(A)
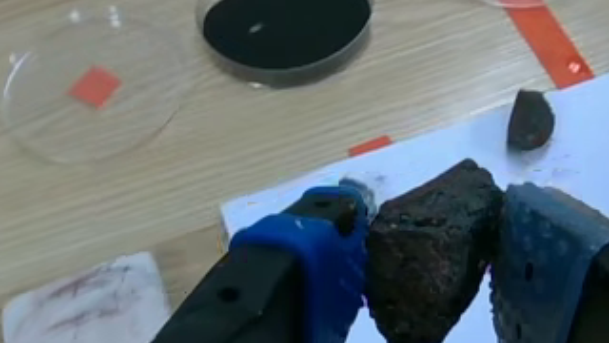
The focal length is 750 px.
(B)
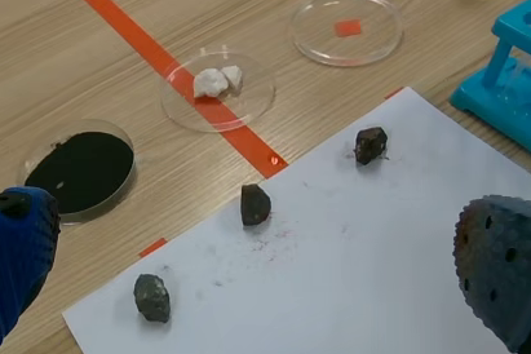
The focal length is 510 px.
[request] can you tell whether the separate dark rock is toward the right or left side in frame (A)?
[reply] right
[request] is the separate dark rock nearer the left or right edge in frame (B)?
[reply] left
